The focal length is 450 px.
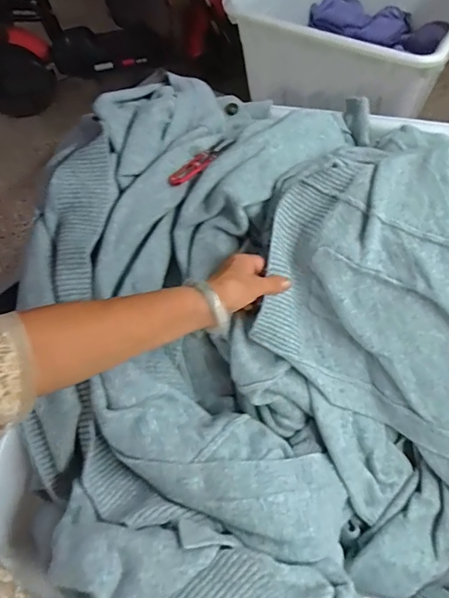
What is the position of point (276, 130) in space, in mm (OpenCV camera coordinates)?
(77, -253, 631)

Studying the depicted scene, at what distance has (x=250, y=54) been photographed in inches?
55.01

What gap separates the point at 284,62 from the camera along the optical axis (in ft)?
4.602

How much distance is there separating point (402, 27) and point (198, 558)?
7.056 ft

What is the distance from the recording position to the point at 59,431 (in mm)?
532

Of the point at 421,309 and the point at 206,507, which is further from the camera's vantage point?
the point at 421,309

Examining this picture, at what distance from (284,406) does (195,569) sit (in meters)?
0.203

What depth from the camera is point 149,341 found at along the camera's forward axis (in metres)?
0.474

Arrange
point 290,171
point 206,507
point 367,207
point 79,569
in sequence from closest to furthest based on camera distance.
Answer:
point 79,569 < point 206,507 < point 367,207 < point 290,171

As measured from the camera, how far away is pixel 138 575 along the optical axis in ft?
1.458

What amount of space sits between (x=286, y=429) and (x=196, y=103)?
0.494m

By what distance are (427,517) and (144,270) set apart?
0.483 meters

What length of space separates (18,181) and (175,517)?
165.9 centimetres

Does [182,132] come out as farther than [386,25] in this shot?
No

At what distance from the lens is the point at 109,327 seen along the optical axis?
45.7 centimetres

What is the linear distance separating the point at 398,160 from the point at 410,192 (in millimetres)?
52

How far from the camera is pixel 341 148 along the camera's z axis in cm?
64.5

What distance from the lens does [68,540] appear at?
460 mm

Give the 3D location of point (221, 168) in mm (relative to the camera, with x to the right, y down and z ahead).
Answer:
(-4, -187, 614)

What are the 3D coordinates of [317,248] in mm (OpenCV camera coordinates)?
(116, -66, 548)

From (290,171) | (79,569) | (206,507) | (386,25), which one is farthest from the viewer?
(386,25)

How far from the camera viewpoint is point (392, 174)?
1.825 feet

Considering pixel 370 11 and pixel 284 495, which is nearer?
pixel 284 495
